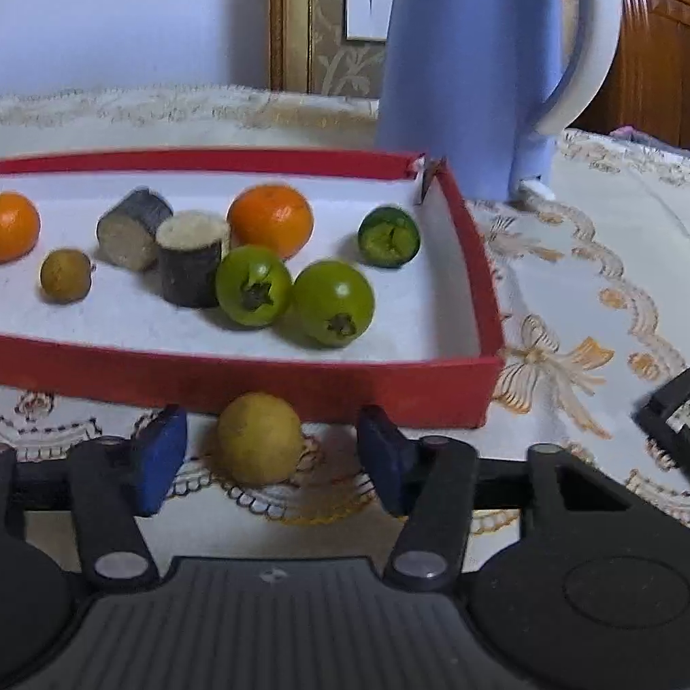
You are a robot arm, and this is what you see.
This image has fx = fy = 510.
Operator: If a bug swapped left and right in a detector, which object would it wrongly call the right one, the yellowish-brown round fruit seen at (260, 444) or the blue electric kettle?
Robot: the yellowish-brown round fruit
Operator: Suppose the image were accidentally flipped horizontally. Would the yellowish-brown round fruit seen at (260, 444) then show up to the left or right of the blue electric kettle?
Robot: right
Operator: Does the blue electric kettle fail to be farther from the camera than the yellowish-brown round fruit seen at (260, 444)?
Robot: no
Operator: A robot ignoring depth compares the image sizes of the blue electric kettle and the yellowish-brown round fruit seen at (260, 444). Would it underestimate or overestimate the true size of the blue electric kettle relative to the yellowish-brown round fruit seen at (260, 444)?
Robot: underestimate
